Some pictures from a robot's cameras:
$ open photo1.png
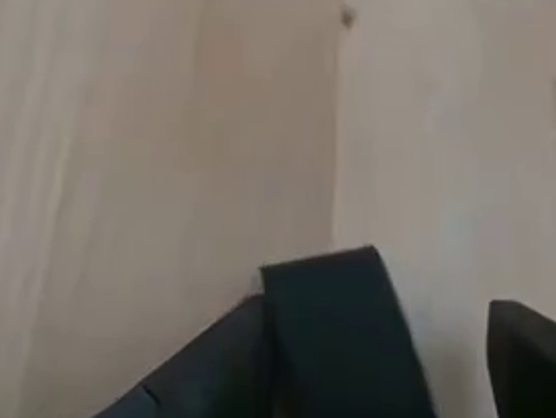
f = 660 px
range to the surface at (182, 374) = 3.0 in
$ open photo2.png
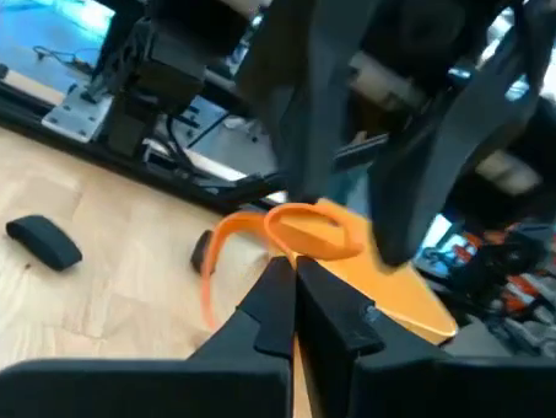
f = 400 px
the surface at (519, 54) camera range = 5.9 in
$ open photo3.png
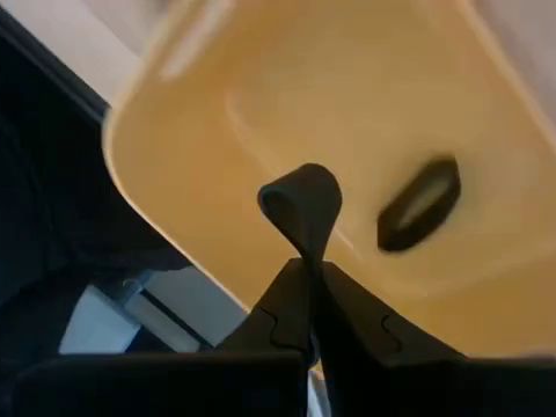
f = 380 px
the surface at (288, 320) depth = 2.7 in
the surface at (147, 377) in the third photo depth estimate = 1.4 in
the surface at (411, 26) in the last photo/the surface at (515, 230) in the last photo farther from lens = the surface at (515, 230) in the last photo
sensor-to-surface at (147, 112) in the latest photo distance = 6.1 in
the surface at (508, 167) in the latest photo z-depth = 6.9 in
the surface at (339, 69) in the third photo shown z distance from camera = 7.0 in
